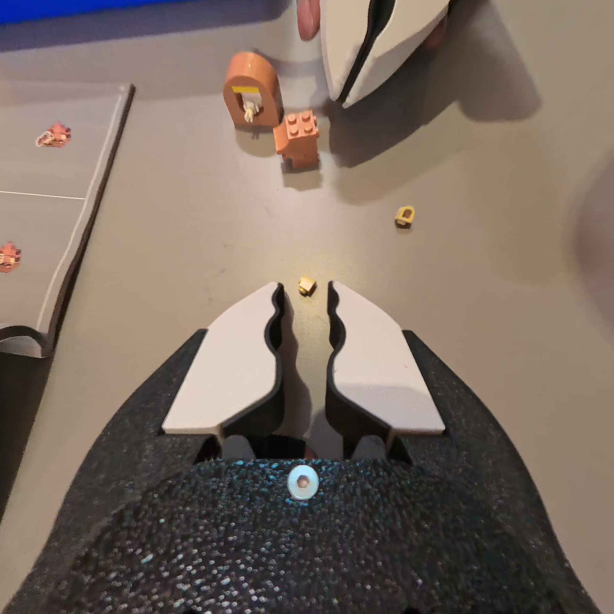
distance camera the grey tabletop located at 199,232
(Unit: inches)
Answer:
Approx. 6.4 in.
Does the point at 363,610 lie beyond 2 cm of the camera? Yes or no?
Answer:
Yes.
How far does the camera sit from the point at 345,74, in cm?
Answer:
Approx. 12.1 cm.
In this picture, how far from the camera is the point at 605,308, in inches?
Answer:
Approx. 5.2 in.
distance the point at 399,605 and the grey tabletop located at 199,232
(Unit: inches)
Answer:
Approx. 6.8 in.
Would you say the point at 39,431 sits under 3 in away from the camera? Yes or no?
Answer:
No.
